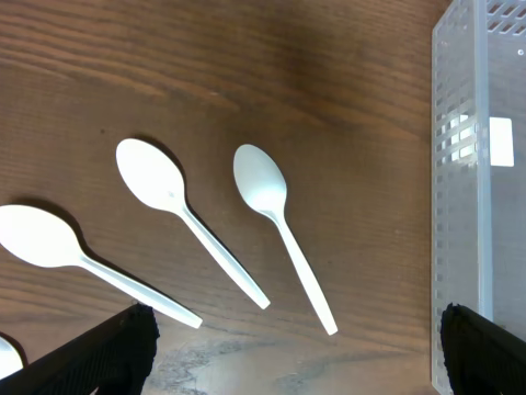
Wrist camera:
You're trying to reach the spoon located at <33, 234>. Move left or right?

Left.

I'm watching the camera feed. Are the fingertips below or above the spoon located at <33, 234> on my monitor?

Below.

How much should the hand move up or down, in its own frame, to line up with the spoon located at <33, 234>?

Down by 6.7 centimetres.

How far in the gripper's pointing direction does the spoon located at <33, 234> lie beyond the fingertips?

Approximately 15.3 centimetres.

